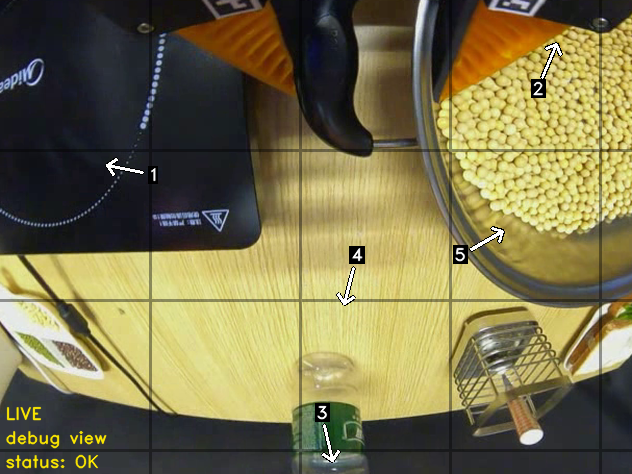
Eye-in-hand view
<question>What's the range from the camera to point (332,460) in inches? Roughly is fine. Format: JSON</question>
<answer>{"estimate_in": 9}</answer>
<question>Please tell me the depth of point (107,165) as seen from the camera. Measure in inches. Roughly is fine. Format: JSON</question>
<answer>{"estimate_in": 6}</answer>
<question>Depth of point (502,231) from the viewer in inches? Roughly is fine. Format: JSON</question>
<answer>{"estimate_in": 6}</answer>
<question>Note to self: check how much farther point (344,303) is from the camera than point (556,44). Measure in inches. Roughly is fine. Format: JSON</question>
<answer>{"estimate_in": 6}</answer>
